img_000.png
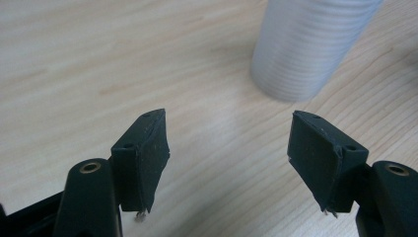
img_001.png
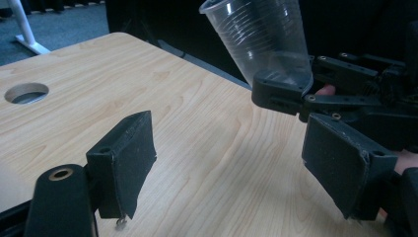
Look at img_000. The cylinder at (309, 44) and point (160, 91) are 12.6 cm apart.
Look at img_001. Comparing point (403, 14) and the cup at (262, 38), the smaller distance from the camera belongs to the cup at (262, 38).
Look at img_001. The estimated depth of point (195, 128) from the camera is 30.9 cm.
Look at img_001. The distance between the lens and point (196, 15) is 125.2 cm.
